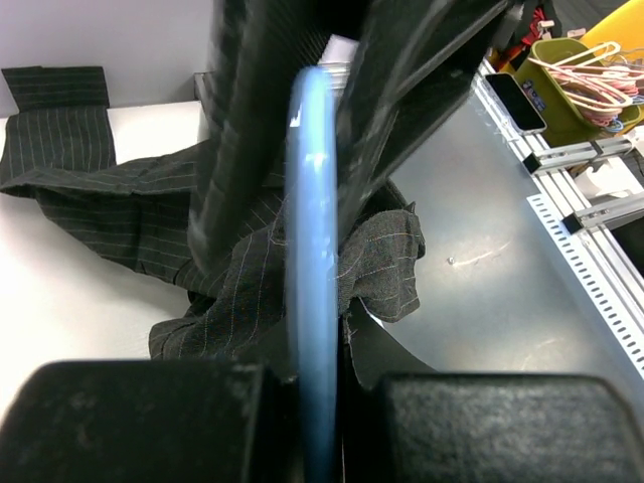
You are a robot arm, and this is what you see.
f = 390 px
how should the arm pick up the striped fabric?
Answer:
Pinch a fold and lift slowly.
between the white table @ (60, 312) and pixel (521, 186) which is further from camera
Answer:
pixel (521, 186)
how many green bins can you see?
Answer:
There is one green bin.
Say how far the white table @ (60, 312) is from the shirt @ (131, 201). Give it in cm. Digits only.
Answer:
14.6
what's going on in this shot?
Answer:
A black gripper is over a dark pinstriped cloth on a white surface, with a grey sheet, metal rails and a bin of cables to the right.
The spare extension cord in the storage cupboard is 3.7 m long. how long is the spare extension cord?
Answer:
The spare extension cord is 3.7 m long.
